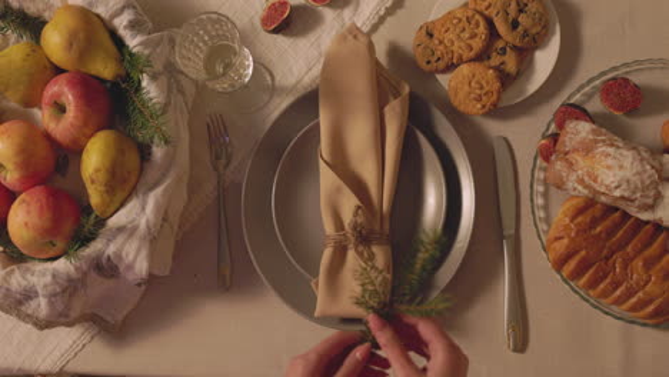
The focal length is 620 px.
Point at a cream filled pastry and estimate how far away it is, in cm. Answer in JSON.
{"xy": [609, 170], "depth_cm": 62.7}
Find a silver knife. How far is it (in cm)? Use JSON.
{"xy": [508, 244], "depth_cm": 67.9}
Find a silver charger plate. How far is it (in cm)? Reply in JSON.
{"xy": [299, 202], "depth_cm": 71.2}
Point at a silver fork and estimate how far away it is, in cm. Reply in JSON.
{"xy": [220, 169], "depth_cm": 72.5}
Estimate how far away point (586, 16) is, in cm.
71.2
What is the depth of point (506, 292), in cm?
67.9
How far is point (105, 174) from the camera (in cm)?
65.0
